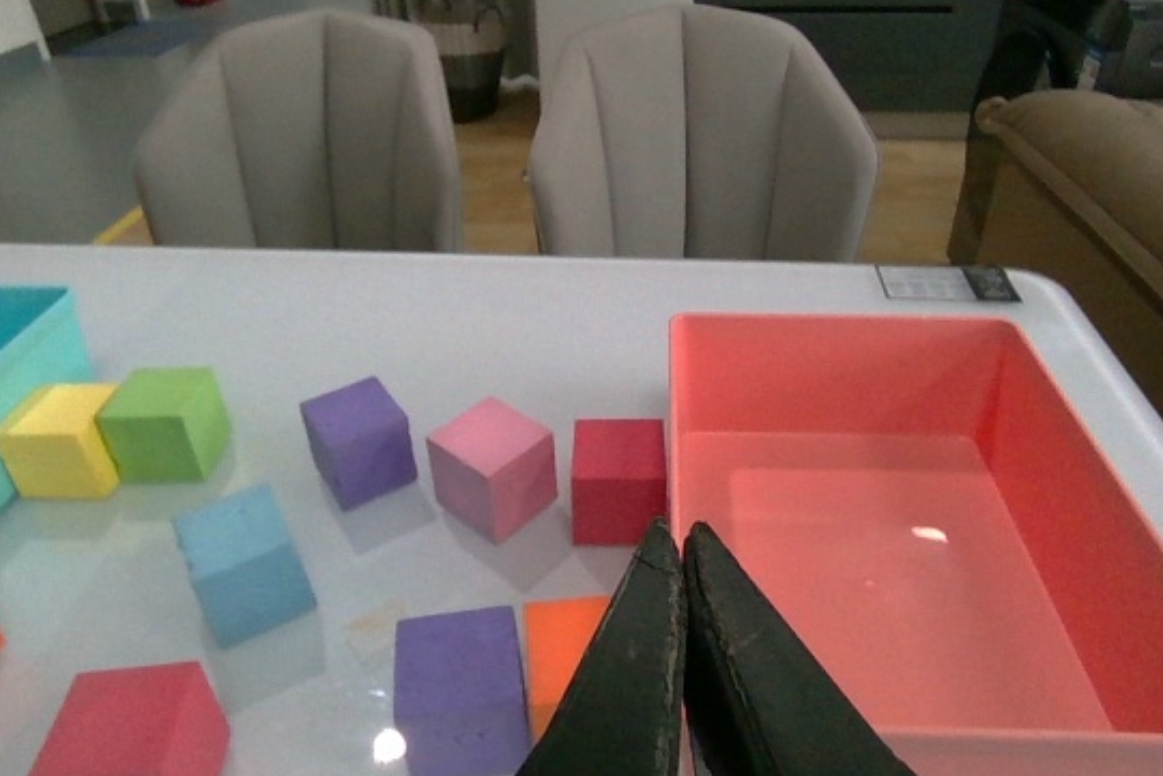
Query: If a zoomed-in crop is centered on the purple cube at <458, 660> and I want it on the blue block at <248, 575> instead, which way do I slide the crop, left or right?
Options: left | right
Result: left
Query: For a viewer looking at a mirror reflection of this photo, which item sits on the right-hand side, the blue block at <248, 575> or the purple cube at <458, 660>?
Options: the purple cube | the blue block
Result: the blue block
